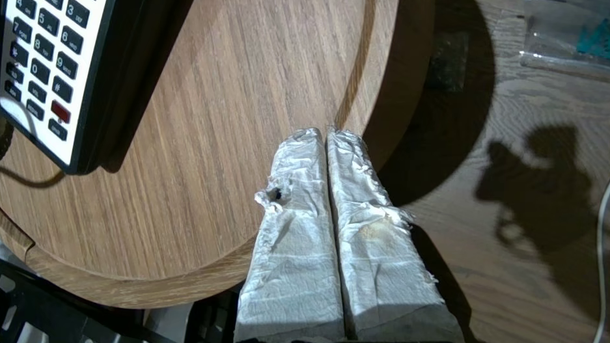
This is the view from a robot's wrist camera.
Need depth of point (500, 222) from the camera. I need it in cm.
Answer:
It's roughly 76 centimetres from the lens.
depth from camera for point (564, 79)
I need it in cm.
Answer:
I'd say 69 centimetres.
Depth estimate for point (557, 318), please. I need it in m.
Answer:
Its depth is about 0.75 metres.
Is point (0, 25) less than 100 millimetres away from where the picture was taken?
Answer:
no
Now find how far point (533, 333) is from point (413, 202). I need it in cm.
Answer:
Somewhere around 32 centimetres.
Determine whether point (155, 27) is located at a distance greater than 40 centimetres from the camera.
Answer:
no
